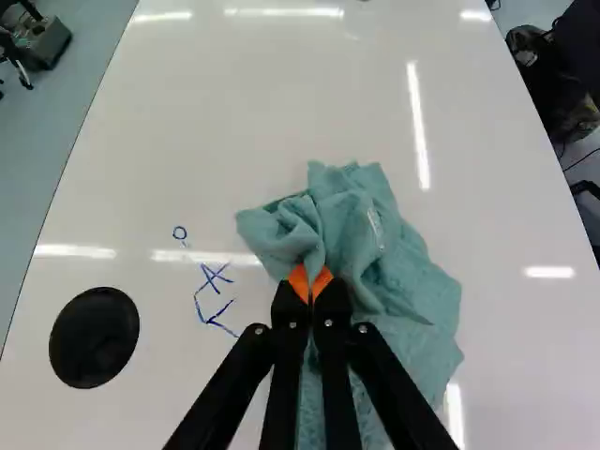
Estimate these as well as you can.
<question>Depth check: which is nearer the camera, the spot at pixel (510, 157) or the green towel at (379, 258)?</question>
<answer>The green towel at (379, 258) is in front.</answer>
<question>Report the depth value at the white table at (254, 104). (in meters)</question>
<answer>About 0.290 m.</answer>
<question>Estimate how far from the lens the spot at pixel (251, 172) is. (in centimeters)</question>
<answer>Roughly 26.0 cm from the viewpoint.</answer>
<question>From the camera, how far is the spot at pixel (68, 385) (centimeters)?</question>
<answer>Roughly 19.3 cm.</answer>
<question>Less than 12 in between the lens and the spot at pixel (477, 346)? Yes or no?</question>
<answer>yes</answer>
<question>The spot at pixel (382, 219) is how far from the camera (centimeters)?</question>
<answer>About 19.0 cm.</answer>
